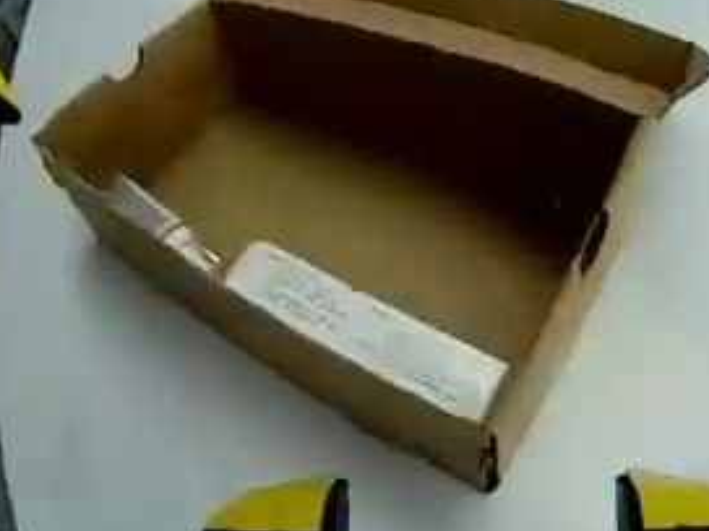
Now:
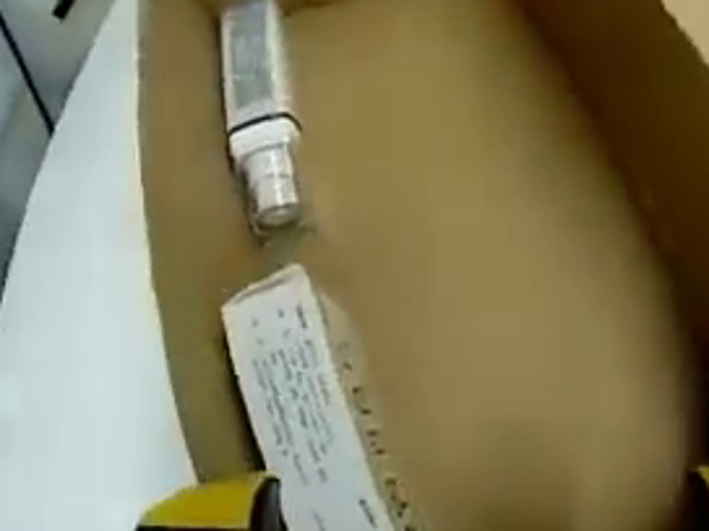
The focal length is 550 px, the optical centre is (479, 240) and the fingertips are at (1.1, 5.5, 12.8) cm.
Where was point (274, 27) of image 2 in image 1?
[140, 190]
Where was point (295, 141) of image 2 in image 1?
[200, 236]
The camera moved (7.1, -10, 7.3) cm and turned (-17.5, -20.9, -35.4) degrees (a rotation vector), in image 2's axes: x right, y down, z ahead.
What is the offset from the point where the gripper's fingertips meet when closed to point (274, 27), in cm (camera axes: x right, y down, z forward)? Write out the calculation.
Match in image 1: (140, 190)
Lens distortion: too large to triangulate
Estimated depth ≈ 21.5 cm
Right of the camera ≈ -8.9 cm
Down from the camera ≈ -9.3 cm
From the fingertips = (right, down, depth) - fingertips = (-8.9, -9.3, 21.5) - (1.1, 5.5, 12.8) = (-10.0, -14.8, 8.7) cm
Between the fingers? no
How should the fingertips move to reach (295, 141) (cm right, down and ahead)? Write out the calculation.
Match in image 1: (200, 236)
Lens distortion: too large to triangulate
Estimated depth ≈ 20.5 cm
Right of the camera ≈ -7.2 cm
Down from the camera ≈ -3.9 cm
From the fingertips = (right, down, depth) - fingertips = (-7.2, -3.9, 20.5) - (1.1, 5.5, 12.8) = (-8.3, -9.4, 7.7) cm
Between the fingers? no
